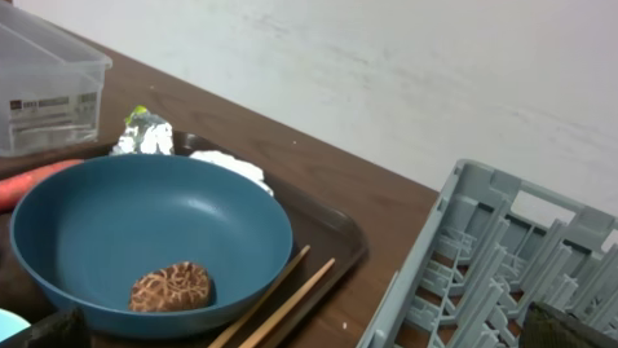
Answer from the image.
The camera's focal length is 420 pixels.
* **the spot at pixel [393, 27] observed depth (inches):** 22.8
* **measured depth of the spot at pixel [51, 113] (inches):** 17.2
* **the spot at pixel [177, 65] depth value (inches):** 30.2
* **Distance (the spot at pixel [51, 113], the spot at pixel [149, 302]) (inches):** 10.6
